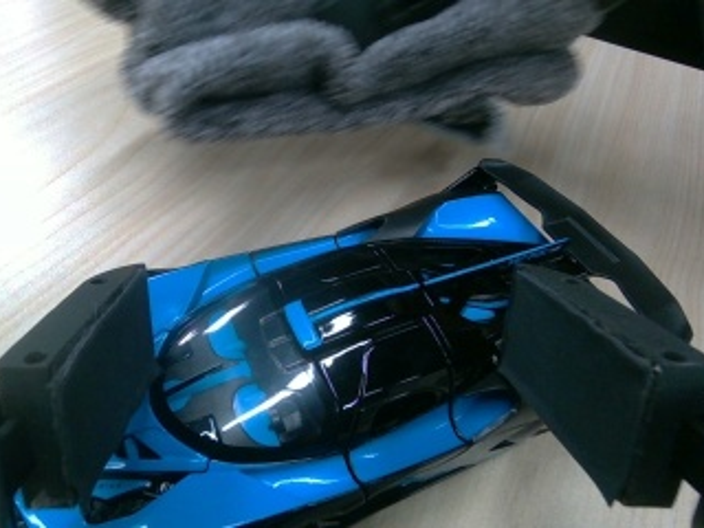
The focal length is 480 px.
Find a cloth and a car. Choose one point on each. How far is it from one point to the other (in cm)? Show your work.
Cloth: pixel (344, 67), depth ≈ 13.4 cm
Car: pixel (333, 364), depth ≈ 9.5 cm
Gap across the image ≈ 7.6 cm
Depth gap = 13.4 − 9.5 = 3.9 cm
Distance = √(gap across the image² + depth gap²) = √(7.6² + 3.9²) = 8.5 cm
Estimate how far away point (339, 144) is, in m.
0.199
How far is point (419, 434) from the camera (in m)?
0.095
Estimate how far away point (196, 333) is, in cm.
10.1
